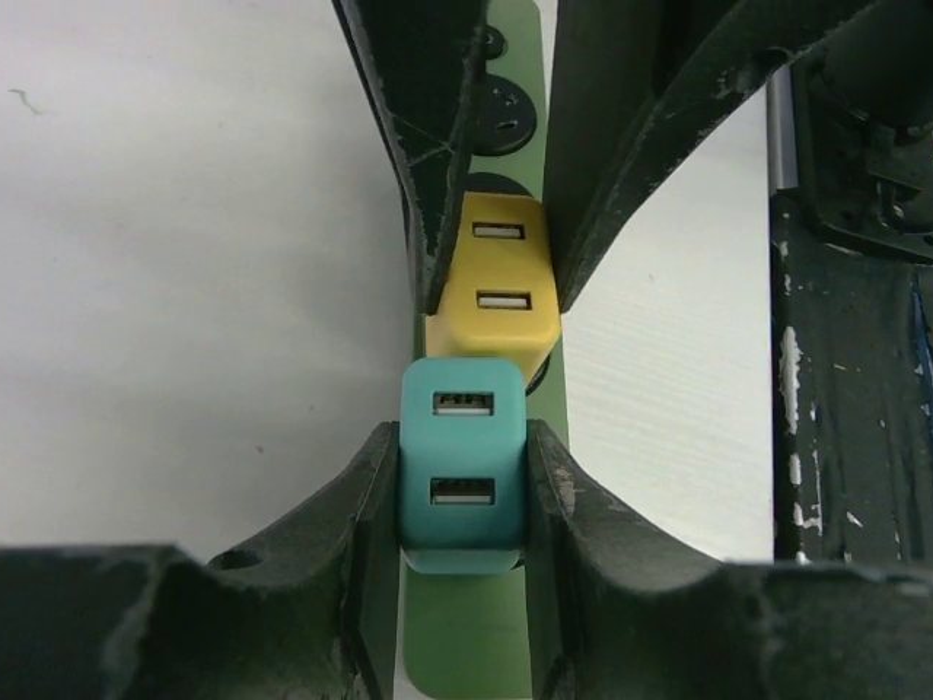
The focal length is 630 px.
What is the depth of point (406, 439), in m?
0.123
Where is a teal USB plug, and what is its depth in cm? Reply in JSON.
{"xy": [464, 393], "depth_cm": 12.8}
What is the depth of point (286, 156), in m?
0.250
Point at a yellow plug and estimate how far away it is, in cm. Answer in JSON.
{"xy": [494, 320], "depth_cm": 13.3}
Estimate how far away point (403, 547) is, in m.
0.118
